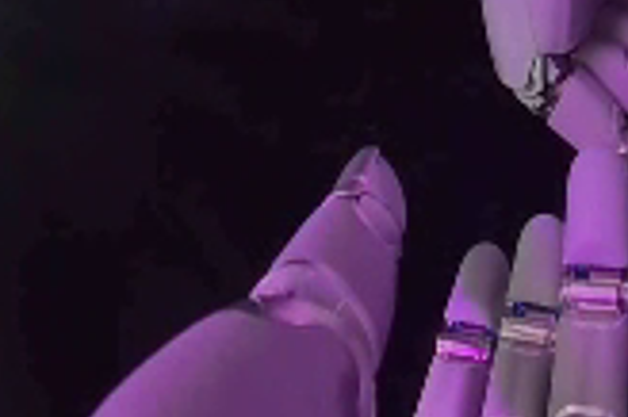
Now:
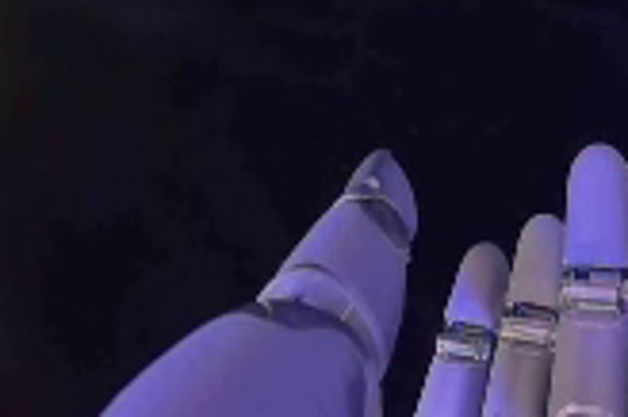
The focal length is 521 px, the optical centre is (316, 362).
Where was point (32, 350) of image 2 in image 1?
[14, 376]
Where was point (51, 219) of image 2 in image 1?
[41, 249]
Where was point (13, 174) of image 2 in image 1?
[7, 197]
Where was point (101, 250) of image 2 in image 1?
[88, 287]
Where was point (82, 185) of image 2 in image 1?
[74, 219]
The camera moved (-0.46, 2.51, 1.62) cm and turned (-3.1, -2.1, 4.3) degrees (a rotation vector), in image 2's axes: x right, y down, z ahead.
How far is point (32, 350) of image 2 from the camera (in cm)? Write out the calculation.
Match in image 1: (14, 376)
Lens distortion: too large to triangulate
Estimated depth: about 67.6 cm
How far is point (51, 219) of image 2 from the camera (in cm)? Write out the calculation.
Match in image 1: (41, 249)
Lens distortion: too large to triangulate
Estimated depth: about 70.0 cm
